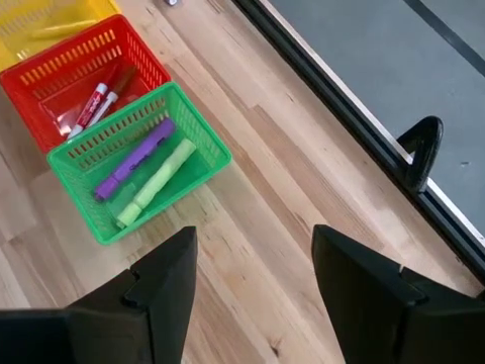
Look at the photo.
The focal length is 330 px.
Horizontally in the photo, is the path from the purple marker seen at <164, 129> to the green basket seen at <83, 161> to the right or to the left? left
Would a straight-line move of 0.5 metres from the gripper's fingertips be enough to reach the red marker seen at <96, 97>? yes
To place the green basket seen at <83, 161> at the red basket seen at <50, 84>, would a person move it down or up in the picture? up
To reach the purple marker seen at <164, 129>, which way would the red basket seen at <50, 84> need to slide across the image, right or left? right
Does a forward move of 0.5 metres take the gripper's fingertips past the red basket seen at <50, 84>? yes
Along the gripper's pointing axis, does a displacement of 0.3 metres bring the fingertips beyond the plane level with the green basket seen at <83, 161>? yes
